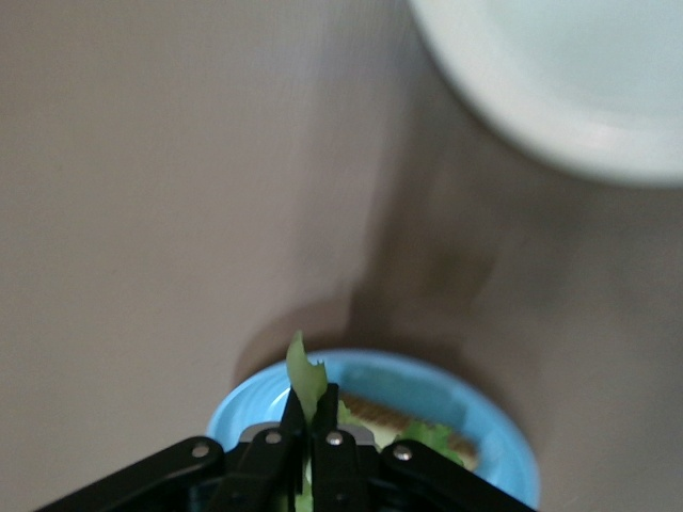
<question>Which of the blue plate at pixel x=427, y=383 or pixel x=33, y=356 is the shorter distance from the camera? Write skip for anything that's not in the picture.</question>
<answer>the blue plate at pixel x=427, y=383</answer>
